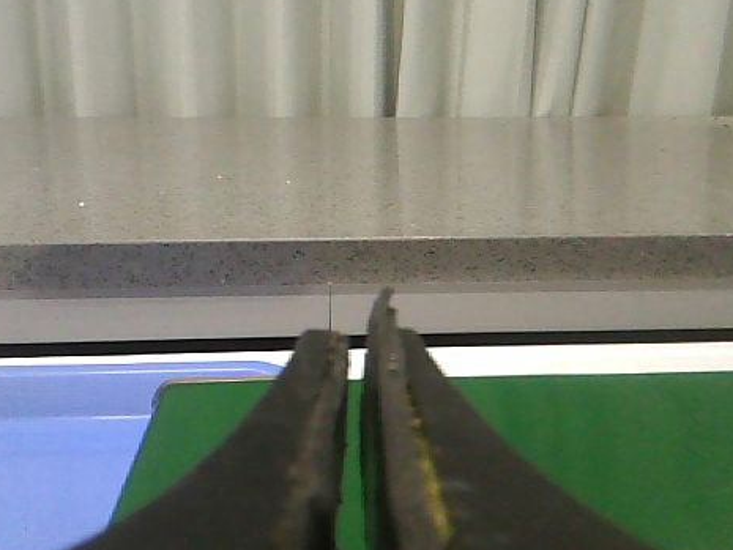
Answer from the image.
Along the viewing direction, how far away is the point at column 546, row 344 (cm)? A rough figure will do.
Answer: Somewhere near 65cm.
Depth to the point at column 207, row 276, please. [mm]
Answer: Around 615mm.
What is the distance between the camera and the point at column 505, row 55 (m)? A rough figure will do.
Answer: 1.17m or so.
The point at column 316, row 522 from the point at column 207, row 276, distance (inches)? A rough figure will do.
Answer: Roughly 22in in a straight line.
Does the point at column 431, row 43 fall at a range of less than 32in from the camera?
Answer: no
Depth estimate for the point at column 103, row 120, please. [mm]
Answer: It's 1170mm away.
